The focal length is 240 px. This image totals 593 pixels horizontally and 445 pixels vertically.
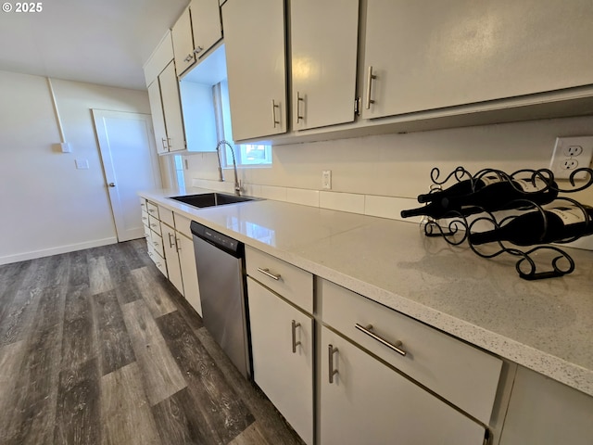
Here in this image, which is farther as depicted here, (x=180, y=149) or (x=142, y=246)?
(x=142, y=246)

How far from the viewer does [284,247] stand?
32.7 inches

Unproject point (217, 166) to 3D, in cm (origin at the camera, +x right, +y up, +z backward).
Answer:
(-85, 60, -253)

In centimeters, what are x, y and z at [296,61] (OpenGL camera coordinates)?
(0, 73, -107)

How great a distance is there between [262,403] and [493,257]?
1.24m

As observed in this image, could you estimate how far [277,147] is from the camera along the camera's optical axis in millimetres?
1736

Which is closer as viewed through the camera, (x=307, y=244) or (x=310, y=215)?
(x=307, y=244)

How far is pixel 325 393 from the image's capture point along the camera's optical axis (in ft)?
2.64

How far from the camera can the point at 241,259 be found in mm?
1089

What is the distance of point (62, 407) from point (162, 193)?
1866 millimetres

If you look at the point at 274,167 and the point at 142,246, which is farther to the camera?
the point at 142,246

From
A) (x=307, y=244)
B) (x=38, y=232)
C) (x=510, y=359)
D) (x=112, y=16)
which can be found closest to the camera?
(x=510, y=359)

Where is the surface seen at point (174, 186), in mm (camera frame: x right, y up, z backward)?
(-2008, 588, -3877)

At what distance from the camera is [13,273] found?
2795 millimetres

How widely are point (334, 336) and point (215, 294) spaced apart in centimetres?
89

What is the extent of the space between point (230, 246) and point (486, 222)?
106cm

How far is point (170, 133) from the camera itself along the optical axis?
2.46 metres

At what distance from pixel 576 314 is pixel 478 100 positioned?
534 millimetres

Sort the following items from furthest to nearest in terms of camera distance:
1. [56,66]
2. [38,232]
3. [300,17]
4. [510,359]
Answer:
1. [38,232]
2. [56,66]
3. [300,17]
4. [510,359]

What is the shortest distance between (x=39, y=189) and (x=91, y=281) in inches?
67.1

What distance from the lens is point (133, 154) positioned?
3.79 meters

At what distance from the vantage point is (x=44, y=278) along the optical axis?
2635mm

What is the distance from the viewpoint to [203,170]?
281cm
